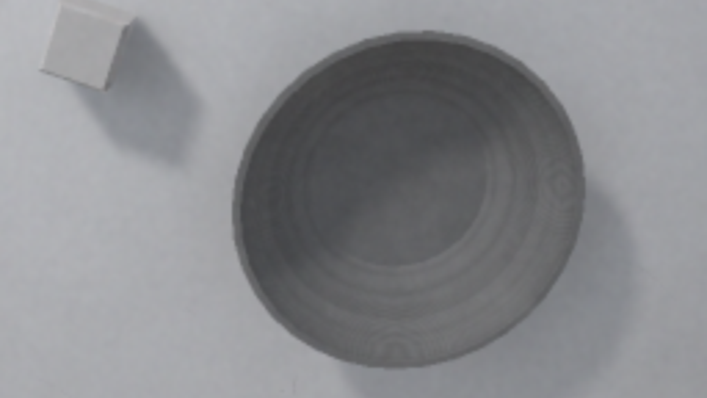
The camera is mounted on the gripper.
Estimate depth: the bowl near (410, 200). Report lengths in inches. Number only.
12.6
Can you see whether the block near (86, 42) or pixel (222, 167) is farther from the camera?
pixel (222, 167)
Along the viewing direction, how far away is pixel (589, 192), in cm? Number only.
33.3
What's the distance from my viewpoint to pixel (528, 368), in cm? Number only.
36.2
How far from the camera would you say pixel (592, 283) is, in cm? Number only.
34.9
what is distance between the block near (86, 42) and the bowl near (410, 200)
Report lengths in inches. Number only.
5.4
